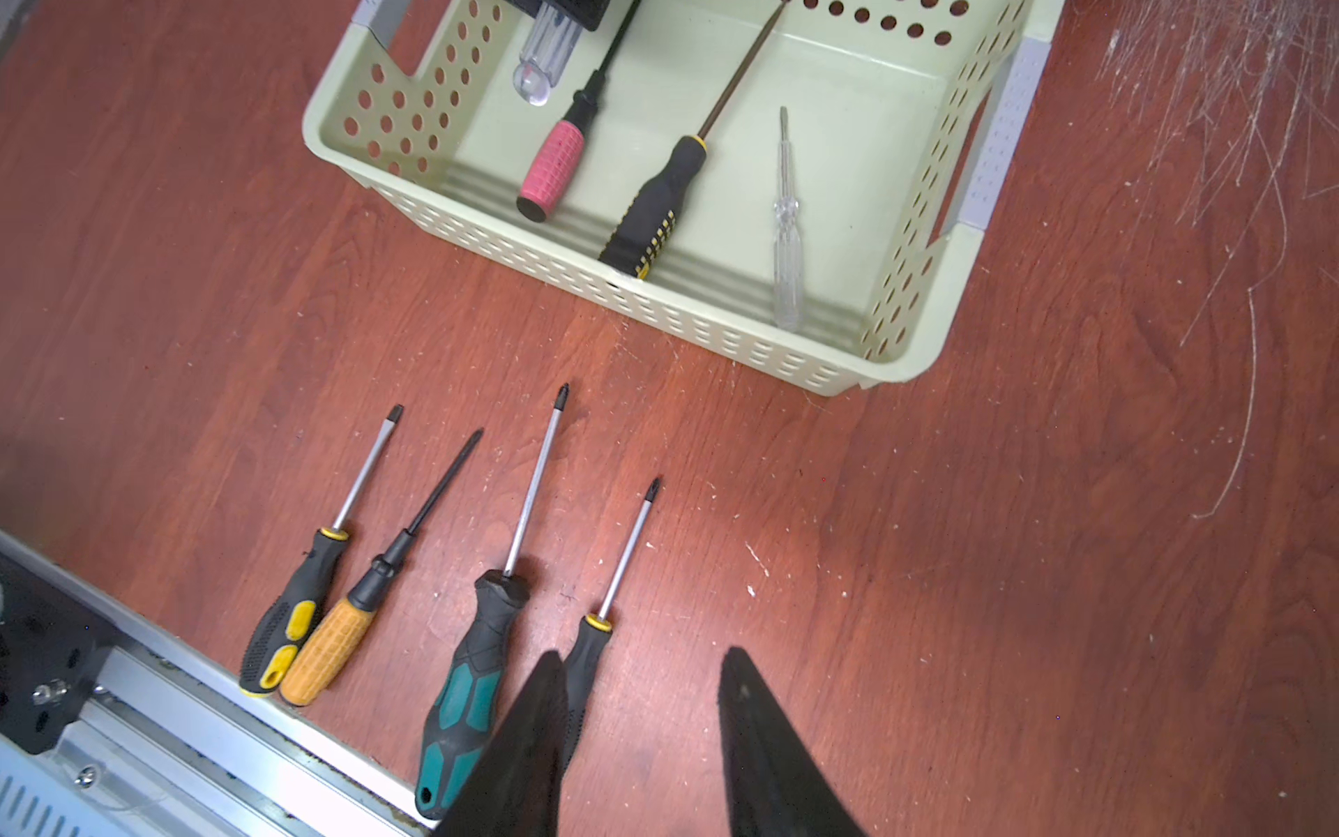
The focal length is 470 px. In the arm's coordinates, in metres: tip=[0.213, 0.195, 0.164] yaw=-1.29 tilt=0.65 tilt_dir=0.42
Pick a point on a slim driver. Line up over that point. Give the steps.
Slim driver: at (591, 651)
Spot straight below the gripper: (686, 573)
Gap right in the picture: about -0.047 m
Gap up in the picture: about -0.034 m
Picture right, in the arm's axes = (cos(yaw), sin(yaw)) = (cos(-1.29), sin(-1.29)) = (0.277, -0.961)
Picture up, in the arm's axes = (-sin(yaw), cos(yaw)) = (0.961, 0.277)
Move = gap right * picture right + gap up * picture up = -0.047 * (0.277, -0.961) + (-0.034) * (0.961, 0.277) = (-0.046, 0.036) m
Target = tip + move = (0.213, 0.195) + (-0.046, 0.036) = (0.167, 0.231) m
Length of the move = sqrt((-0.046)^2 + 0.036^2) = 0.058 m
Lined up before moving (within 0.02 m)? 0.058 >= 0.02, so no
